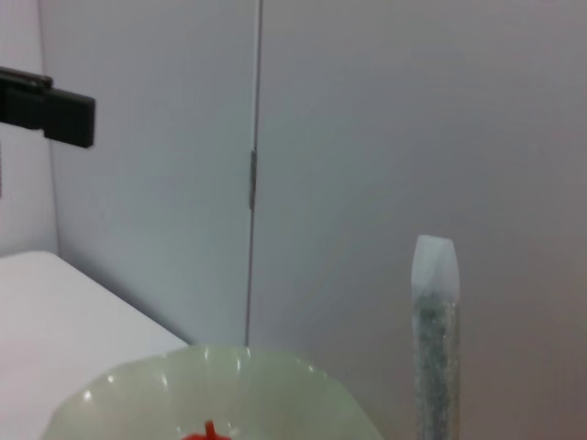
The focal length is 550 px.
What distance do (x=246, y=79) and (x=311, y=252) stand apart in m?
0.14

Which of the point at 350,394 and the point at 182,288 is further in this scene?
the point at 182,288

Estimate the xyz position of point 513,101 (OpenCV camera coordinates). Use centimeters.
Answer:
(10.9, -6.1, 28.7)

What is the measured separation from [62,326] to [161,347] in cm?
10.9

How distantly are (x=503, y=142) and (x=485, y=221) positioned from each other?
0.04 metres

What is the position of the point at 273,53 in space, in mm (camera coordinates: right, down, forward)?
(-19, -120, 398)

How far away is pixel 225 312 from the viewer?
19.92 inches

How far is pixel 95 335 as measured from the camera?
0.56 metres

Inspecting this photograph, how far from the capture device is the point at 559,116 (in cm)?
27.3

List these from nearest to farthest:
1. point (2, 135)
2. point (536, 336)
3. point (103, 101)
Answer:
point (536, 336) → point (103, 101) → point (2, 135)

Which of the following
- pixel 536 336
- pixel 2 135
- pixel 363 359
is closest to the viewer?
pixel 536 336

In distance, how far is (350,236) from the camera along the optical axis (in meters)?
0.38

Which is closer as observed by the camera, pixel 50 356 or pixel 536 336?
pixel 536 336

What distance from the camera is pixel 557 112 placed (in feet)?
0.90

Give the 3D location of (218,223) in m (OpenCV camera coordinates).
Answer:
(-0.071, 0.002, 0.486)

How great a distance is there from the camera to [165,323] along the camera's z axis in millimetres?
586

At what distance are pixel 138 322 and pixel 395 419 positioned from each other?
30.9cm

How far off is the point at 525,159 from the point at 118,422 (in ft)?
1.06

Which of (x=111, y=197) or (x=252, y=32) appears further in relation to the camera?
(x=111, y=197)

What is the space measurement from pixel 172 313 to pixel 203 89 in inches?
9.37

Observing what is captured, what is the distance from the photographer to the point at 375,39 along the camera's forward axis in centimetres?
33.6

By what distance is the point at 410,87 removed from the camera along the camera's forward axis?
326 mm

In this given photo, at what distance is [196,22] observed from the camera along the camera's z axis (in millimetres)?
452
